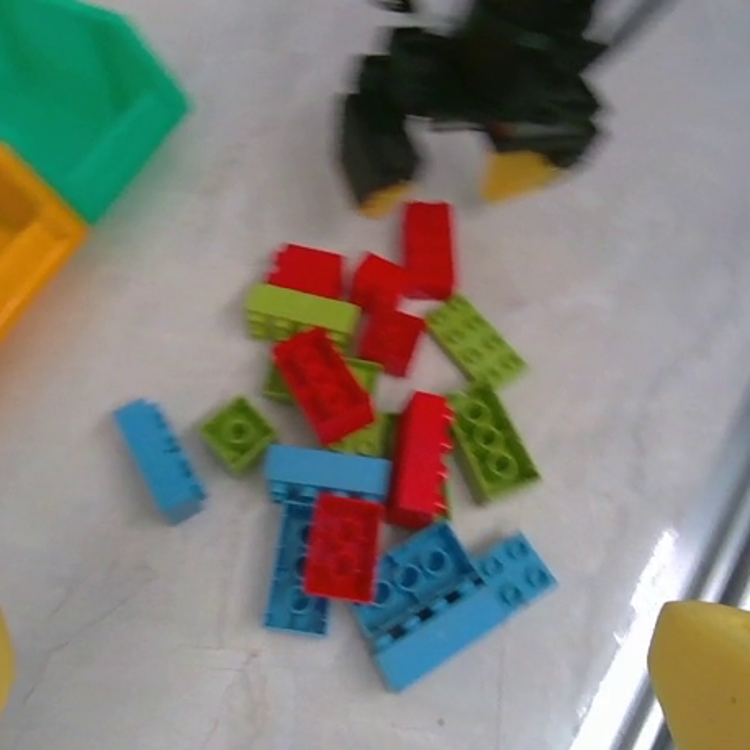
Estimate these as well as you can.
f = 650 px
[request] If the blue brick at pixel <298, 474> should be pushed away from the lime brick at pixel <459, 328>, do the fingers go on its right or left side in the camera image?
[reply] Right.
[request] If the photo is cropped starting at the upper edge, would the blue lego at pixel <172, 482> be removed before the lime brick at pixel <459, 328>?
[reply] No.
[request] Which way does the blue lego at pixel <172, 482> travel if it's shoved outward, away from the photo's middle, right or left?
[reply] Left.
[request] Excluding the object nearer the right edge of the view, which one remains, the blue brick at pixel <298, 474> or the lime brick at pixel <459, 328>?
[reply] The blue brick.
